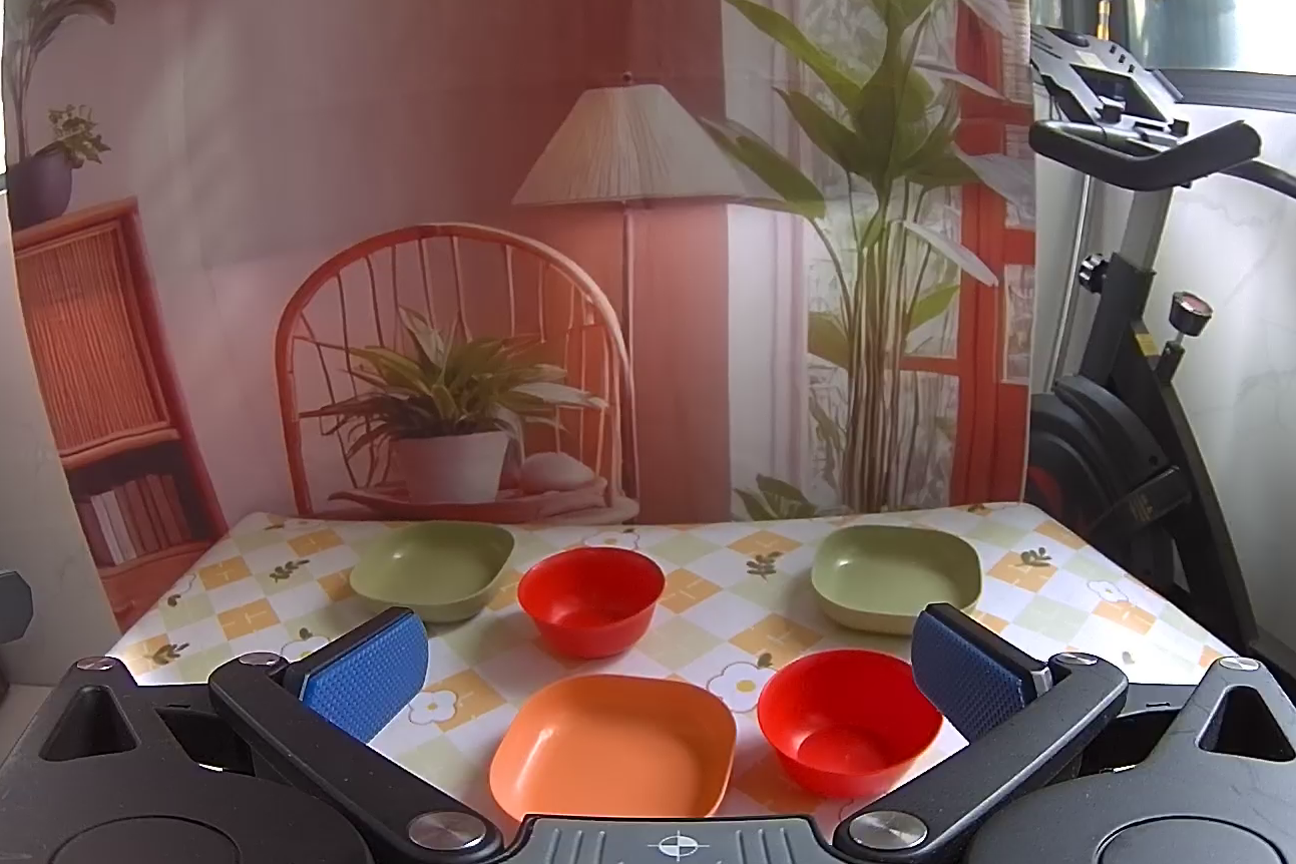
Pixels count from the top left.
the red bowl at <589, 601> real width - 11.3 centimeters.
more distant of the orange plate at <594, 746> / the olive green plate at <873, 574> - The olive green plate.
